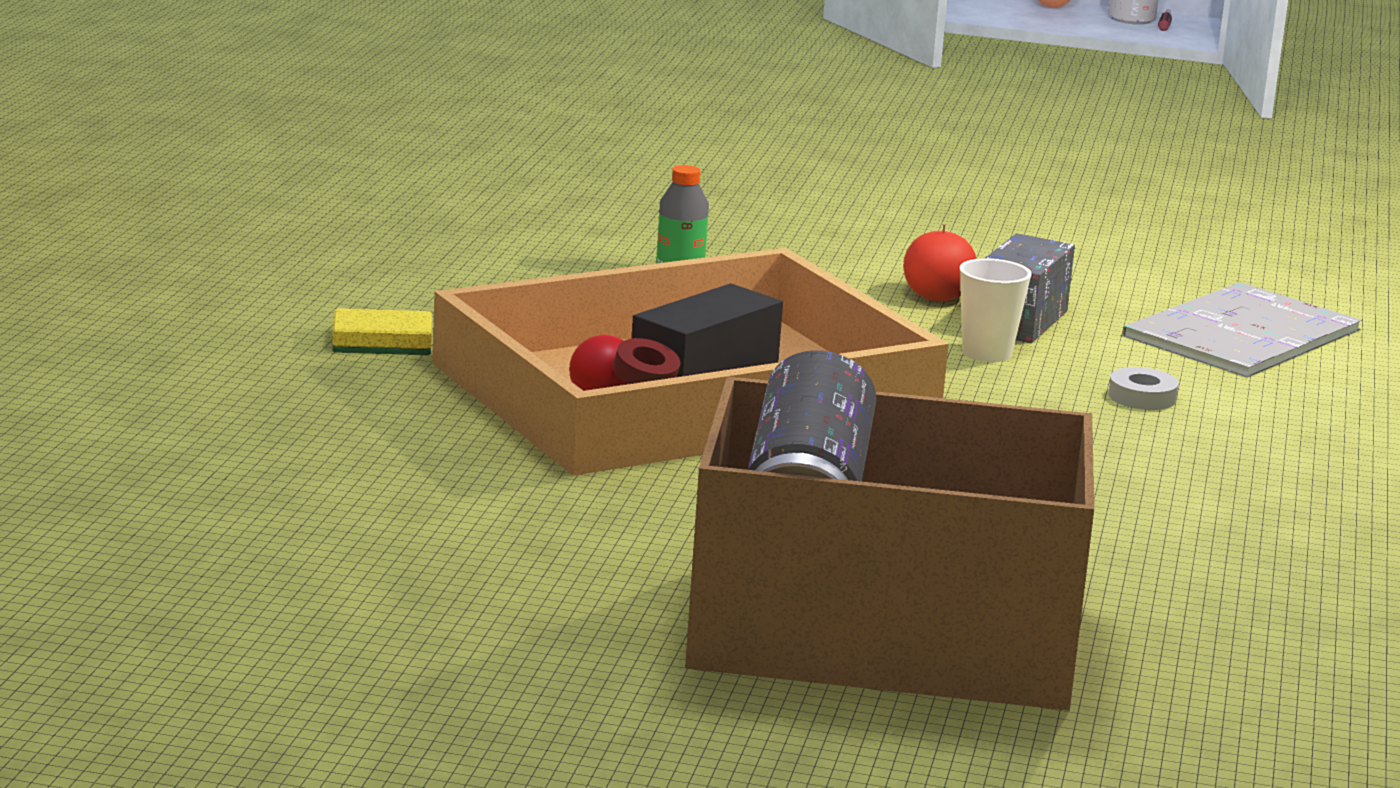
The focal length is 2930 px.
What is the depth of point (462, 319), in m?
2.797
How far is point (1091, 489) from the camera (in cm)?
223.9
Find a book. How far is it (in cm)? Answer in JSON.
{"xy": [1242, 329], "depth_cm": 308.2}
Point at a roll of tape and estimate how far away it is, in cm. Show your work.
Location: (644, 361)
Edges: (614, 361), (679, 361)
Size in the image = 679 - 614 = 65 px
Real size ≈ 6.3 cm
Depth = focal length · real size / size in the image = 2930 · 6.3 / 65 = 284.0 cm
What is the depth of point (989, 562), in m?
2.228
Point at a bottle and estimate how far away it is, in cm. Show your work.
Location: (683, 218)
Edges: (680, 260), (686, 165)
Size in the image = √((686 - 680)² + (260 - 165)²) = 95 px
Real size ≈ 10.3 cm
Depth = focal length · real size / size in the image = 2930 · 10.3 / 95 = 317.7 cm
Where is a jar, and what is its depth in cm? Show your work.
Location: (815, 418)
Edges: (763, 406), (871, 425)
Size in the image = √((871 - 763)² + (425 - 406)²) = 110 px
Real size ≈ 8.6 cm
Depth = focal length · real size / size in the image = 2930 · 8.6 / 110 = 229.1 cm
